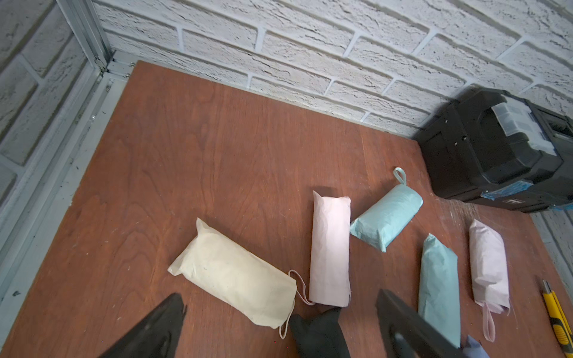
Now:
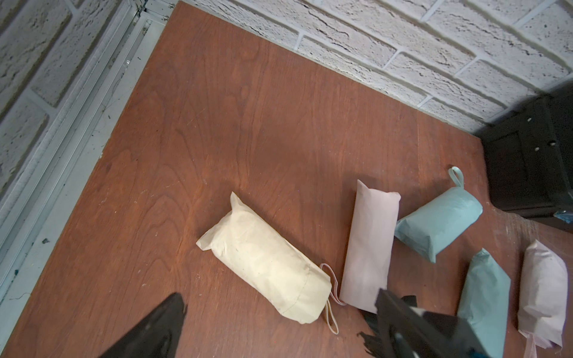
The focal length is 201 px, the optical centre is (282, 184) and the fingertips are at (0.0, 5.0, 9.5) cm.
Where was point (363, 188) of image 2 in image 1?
[317, 197]
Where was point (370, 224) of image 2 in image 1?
[326, 227]
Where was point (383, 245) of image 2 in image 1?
[339, 244]
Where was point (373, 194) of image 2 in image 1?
[326, 201]
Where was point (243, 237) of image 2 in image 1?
[209, 256]
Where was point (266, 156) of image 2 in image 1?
[229, 182]
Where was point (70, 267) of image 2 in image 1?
[42, 313]
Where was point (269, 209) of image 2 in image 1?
[236, 228]
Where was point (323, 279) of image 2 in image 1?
[289, 283]
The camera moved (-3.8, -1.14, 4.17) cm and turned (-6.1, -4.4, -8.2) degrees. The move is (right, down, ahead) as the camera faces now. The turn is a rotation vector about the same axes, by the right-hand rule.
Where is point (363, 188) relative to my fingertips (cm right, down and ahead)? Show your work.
In image 1: (317, 197)
Lens distortion: small
With the camera's turn undone = (317, 197) rotated by (6.1, 4.4, 8.2) degrees = (332, 182)
Shift in x = 332 - 363 = -31 px
Pixels from centre = 332 - 282 = 50 px
Depth = (focal length * move right - pixels from centre * move ahead) / shift = (201 * (-3.8) - 50 * 4.17) / (-31) = (-763.8 - 208.5) / (-31) = -972.3 / (-31) = 31.4 cm
Right of the camera = (x - centre x) * depth / focal length = (363 - 282) * 31.4 / 201 = 12.7 cm
Down from the camera = (y - centre y) * depth / focal length = (188 - 184) * 31.4 / 201 = 0.6 cm
Offset = (right, down, depth) - fingertips = (12.7, 0.6, 31.4) - (0.0, 5.0, 9.5) = (12.7, -4.4, 21.9) cm
Between the fingers? no
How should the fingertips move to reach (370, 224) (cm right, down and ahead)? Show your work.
In image 1: (326, 227)
Lens distortion: small
With the camera's turn undone = (326, 227) rotated by (6.1, 4.4, 8.2) degrees = (336, 213)
Shift in x = 336 - 370 = -34 px
Pixels from centre = 336 - 282 = 54 px
Depth = (focal length * move right - pixels from centre * move ahead) / shift = (201 * (-3.8) - 54 * 4.17) / (-34) = (-763.8 - 225.18) / (-34) = -988.98 / (-34) = 29.1 cm
Right of the camera ≈ 12.8 cm
Down from the camera ≈ 5.4 cm
Offset = (right, down, depth) - fingertips = (12.8, 5.4, 29.1) - (0.0, 5.0, 9.5) = (12.8, 0.4, 19.6) cm
Between the fingers? no
